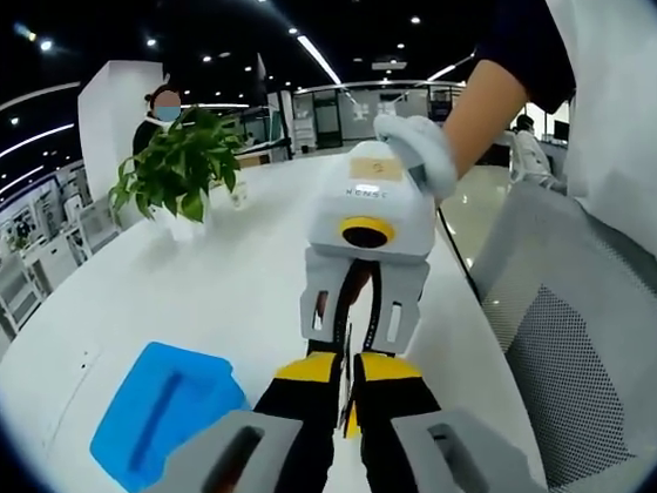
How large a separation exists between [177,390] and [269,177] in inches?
43.73

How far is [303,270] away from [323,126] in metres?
5.578

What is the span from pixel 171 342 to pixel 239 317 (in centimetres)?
11.3

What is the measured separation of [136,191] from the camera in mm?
447

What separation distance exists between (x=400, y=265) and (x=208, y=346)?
263 mm

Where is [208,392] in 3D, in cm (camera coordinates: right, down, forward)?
(-13.2, 15.7, 21.0)

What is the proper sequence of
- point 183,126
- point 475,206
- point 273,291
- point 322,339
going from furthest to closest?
point 475,206, point 183,126, point 273,291, point 322,339

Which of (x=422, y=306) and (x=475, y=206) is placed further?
(x=475, y=206)

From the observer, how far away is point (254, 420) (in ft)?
0.176

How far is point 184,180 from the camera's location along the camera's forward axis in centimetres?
47.9

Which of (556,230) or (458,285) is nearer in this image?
(556,230)

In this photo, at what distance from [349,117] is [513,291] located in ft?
18.804

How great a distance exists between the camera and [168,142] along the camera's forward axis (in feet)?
1.575

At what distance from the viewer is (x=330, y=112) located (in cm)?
508.2

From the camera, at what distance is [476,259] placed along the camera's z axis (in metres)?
0.324

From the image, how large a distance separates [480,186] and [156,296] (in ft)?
14.103

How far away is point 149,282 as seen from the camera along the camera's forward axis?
0.429 m

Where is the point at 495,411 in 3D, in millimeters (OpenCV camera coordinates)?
(146, 151, 147)

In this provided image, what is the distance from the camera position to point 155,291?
0.396 meters

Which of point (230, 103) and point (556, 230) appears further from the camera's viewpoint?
point (230, 103)

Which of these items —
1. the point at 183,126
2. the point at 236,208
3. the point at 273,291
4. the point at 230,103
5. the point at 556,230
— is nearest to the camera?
the point at 556,230

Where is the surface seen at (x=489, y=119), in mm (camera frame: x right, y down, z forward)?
(156, -125, 181)

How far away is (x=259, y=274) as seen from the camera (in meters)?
0.414
